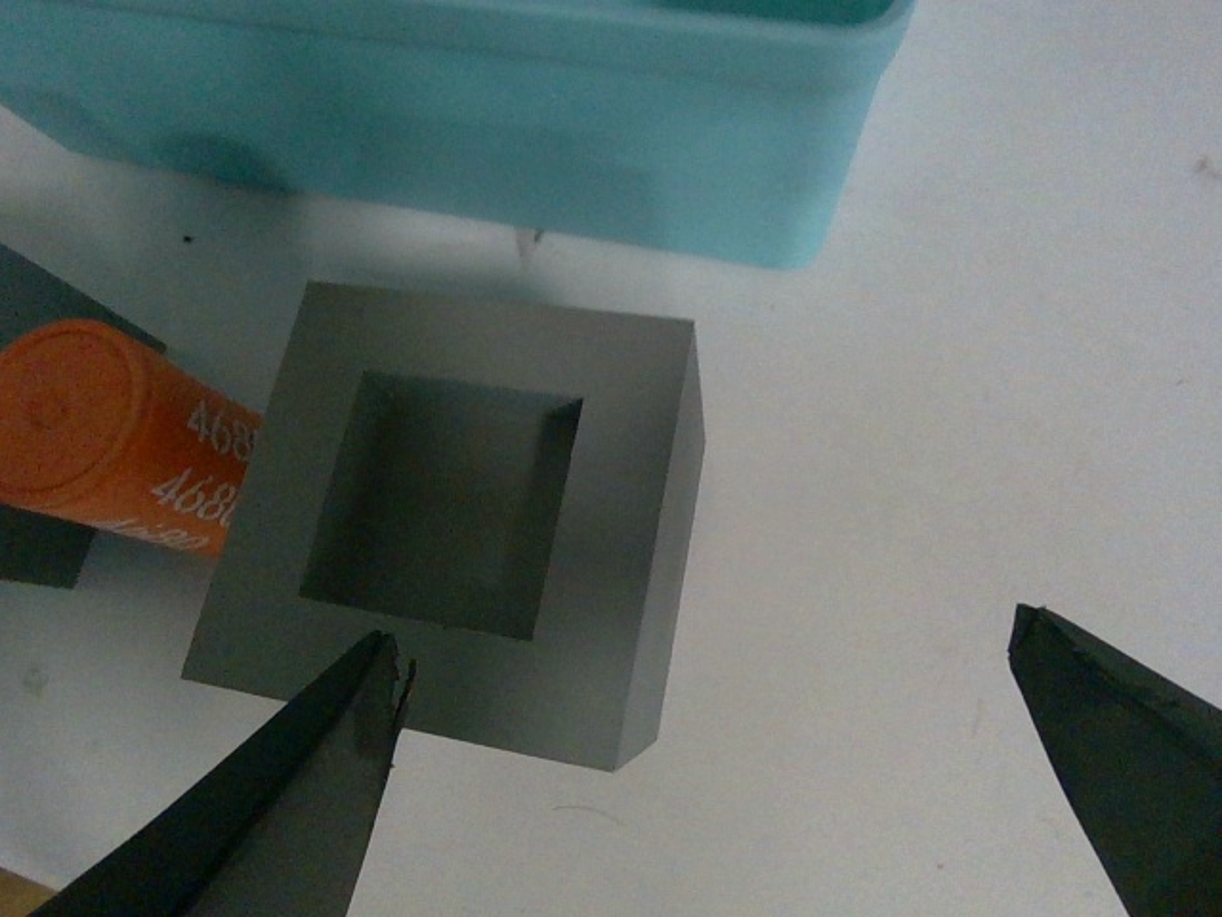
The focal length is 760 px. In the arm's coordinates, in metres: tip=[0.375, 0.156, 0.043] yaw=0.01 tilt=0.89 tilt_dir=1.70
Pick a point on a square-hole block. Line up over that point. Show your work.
Square-hole block: pixel (640, 478)
Where the gripper would land: (698, 701)
Gap right in the image ≈ -0.008 m
Gap up in the image ≈ 0.038 m
Image right, in the arm's axes = (cos(yaw), sin(yaw)) = (cos(0.01), sin(0.01)) = (1.000, 0.010)
Image up, in the arm's axes = (-sin(yaw), cos(yaw)) = (-0.010, 1.000)
Move = gap right × image right + gap up × image up = -0.008 × (1.000, 0.010) + 0.038 × (-0.010, 1.000) = (-0.008, 0.038) m
Target = tip + move = (0.375, 0.156) + (-0.008, 0.038) = (0.367, 0.194) m
Length of the move = √((-0.008)² + 0.038²) = 0.039 m
Lined up to begin with (within 0.02 m)? 0.039 ≥ 0.02, so no
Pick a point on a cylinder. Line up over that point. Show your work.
Cylinder: pixel (115, 449)
Where the gripper would land: (698, 701)
Gap right in the image ≈ -0.127 m
Gap up in the image ≈ 0.048 m
Image right, in the arm's axes = (cos(yaw), sin(yaw)) = (cos(0.01), sin(0.01)) = (1.000, 0.010)
Image up, in the arm's axes = (-sin(yaw), cos(yaw)) = (-0.010, 1.000)
Move = gap right × image right + gap up × image up = -0.127 × (1.000, 0.010) + 0.048 × (-0.010, 1.000) = (-0.127, 0.047) m
Target = tip + move = (0.375, 0.156) + (-0.127, 0.047) = (0.248, 0.203) m
Length of the move = √((-0.127)² + 0.047²) = 0.135 m
Lined up to begin with (within 0.02 m)? 0.135 ≥ 0.02, so no
